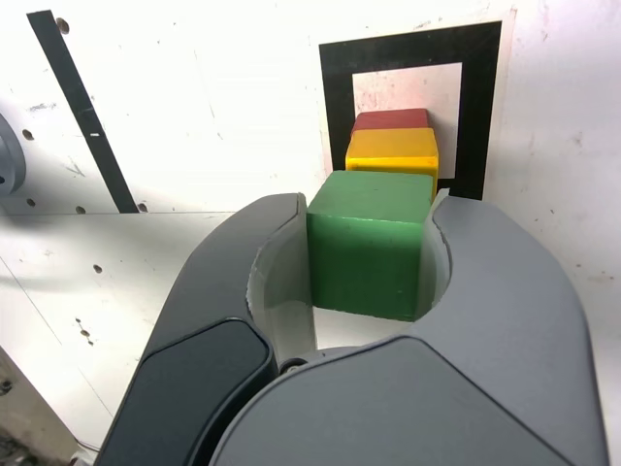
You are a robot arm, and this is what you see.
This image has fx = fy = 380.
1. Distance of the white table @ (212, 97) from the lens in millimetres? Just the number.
250
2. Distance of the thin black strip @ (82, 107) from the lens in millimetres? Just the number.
275
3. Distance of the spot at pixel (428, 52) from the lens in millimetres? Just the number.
209
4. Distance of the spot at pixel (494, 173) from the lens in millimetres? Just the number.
238
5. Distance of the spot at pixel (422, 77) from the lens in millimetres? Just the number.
217
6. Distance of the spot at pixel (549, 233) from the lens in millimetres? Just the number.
252
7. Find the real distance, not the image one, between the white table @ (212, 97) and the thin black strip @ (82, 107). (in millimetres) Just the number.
105
